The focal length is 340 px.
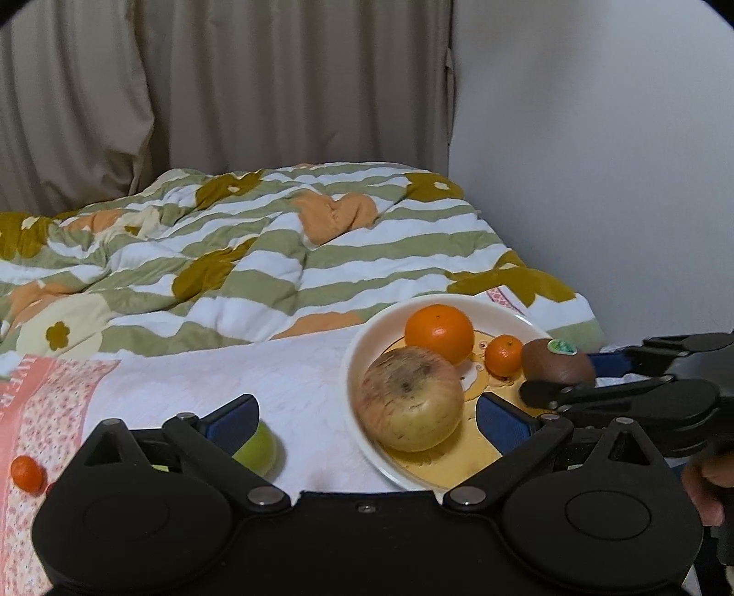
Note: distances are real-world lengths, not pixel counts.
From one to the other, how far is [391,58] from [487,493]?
1.410m

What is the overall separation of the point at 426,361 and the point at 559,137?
801 mm

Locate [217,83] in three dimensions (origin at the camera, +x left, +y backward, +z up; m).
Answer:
(0.547, -0.937, 0.862)

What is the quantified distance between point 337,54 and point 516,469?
1346mm

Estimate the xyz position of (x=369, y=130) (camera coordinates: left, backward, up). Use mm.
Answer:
(-8, -1244, 768)

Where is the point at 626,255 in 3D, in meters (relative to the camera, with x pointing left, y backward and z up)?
(-0.566, -0.584, 0.142)

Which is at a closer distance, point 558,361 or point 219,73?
point 558,361

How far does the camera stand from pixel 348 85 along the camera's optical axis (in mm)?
1067

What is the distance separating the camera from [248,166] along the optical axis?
121.8cm

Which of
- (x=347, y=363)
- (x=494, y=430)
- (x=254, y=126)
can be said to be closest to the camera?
(x=494, y=430)

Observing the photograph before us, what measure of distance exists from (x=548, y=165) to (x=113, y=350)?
1.094m

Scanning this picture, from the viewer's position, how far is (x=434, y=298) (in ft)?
1.057

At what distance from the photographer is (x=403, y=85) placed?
3.642 feet

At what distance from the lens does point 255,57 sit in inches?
35.53

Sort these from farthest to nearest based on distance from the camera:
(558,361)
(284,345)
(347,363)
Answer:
(284,345)
(347,363)
(558,361)

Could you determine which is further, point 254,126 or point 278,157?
point 278,157

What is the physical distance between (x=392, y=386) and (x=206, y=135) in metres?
1.286

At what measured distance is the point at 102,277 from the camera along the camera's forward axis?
0.680 meters

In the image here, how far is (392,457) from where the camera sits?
0.766 ft

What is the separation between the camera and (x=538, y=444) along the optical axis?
0.080 metres

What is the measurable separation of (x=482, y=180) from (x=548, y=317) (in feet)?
2.466

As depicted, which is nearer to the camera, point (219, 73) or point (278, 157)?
point (219, 73)

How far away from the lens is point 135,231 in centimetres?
80.2
